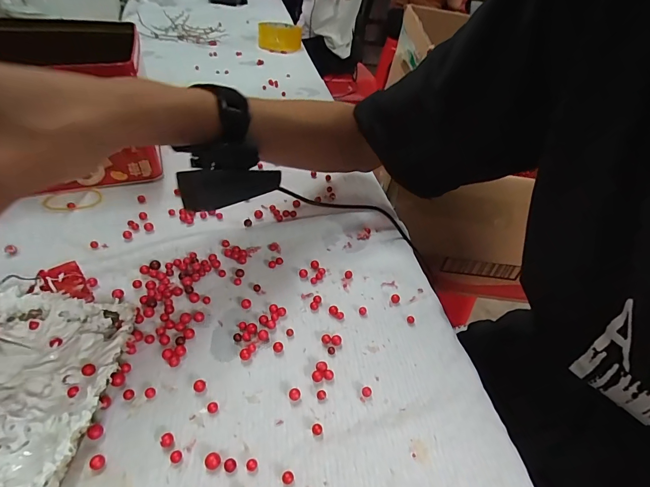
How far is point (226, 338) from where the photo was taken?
0.897 ft

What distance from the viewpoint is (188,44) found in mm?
872

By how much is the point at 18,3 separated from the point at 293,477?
68.7 cm

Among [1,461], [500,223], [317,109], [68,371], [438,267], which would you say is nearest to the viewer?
[1,461]

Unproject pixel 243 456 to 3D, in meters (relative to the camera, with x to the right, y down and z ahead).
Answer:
(-0.048, 0.125, 0.213)

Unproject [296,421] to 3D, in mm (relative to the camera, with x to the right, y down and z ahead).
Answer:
(-18, 114, 232)

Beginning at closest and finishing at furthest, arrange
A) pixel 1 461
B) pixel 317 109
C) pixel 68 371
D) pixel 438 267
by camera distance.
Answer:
1. pixel 1 461
2. pixel 68 371
3. pixel 317 109
4. pixel 438 267

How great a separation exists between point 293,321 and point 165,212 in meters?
0.184

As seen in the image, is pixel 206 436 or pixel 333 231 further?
pixel 333 231

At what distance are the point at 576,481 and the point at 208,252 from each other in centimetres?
37.9

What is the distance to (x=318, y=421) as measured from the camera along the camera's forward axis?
0.233m

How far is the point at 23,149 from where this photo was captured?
169 millimetres

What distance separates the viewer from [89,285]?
29.1 centimetres

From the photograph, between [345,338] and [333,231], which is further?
[333,231]

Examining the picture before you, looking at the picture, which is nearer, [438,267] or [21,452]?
[21,452]

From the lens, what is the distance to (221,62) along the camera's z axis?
82.3 centimetres

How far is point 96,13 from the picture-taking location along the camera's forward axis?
1051 mm

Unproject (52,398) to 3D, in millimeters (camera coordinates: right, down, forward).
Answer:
(-168, 96, 223)

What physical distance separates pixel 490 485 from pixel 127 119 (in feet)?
0.959

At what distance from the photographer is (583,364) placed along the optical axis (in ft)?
0.976

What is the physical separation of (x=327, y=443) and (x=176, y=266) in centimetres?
19.0

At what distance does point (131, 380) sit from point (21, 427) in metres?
0.058

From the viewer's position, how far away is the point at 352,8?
4.921ft
